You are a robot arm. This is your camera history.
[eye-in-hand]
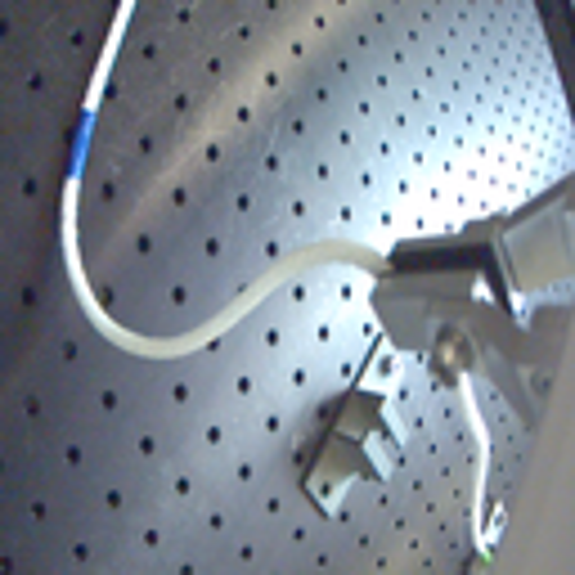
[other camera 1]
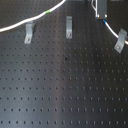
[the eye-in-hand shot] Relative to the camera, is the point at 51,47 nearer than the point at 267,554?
Yes

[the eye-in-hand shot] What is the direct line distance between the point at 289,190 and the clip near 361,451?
About 0.12 m

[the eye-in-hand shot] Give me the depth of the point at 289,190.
About 0.26 m

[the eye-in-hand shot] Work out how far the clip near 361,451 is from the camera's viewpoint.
About 0.26 m

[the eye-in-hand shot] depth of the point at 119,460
About 0.21 m

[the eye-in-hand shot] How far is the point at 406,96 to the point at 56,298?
About 0.25 m

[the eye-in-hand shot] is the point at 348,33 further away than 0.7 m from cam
No

